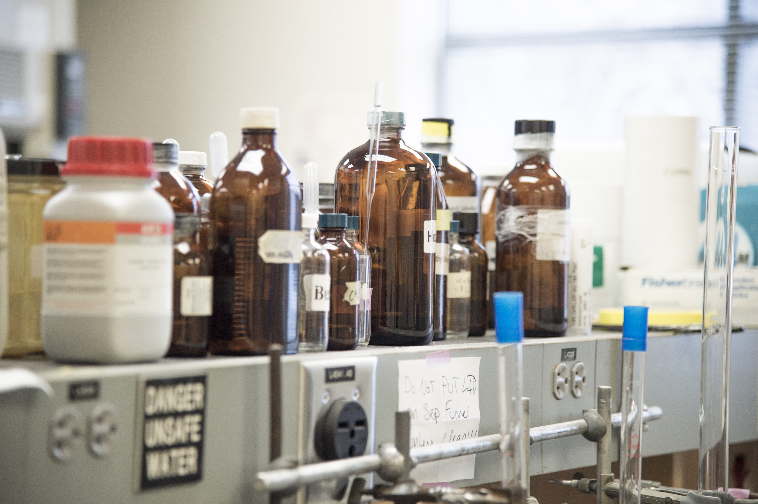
the white plastic bottle at pixel (107, 256)_width (inches): 3.4
the amber glass bottle at pixel (255, 244)_width (inches): 2.6
the handwritten warning note at pixel (441, 410)_width (inches): 2.5
max-extent winner the amber glass bottle at pixel (255, 244) vs the white plastic bottle at pixel (107, 256): amber glass bottle
the yellow liquid container span (inches): 5.5
